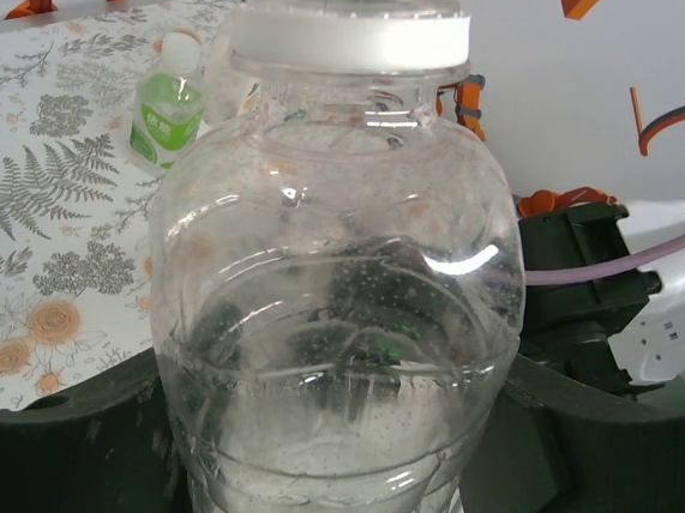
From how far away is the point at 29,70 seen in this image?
0.510 metres

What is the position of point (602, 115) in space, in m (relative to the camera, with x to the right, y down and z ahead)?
(0.383, -0.208, 0.695)

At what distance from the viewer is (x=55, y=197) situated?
0.455 meters

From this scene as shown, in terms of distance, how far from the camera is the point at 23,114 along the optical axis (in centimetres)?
48.2

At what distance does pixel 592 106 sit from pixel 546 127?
7.2 cm

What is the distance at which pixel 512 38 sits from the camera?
0.713 meters

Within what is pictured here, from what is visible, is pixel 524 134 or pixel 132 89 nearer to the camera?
pixel 132 89

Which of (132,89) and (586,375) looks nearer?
(586,375)

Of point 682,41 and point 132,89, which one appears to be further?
point 682,41

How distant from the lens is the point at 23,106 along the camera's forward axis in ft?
1.594

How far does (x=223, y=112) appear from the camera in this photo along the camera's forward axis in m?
0.567

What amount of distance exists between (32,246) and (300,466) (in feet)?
1.450

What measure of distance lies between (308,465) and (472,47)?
79.8 centimetres

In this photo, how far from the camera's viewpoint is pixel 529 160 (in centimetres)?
79.2

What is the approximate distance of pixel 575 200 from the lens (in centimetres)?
78.3

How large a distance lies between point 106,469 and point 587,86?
784mm

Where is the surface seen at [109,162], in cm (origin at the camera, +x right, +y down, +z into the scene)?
(-25.2, -10.2, 50.0)

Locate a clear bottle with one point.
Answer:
[336, 327]
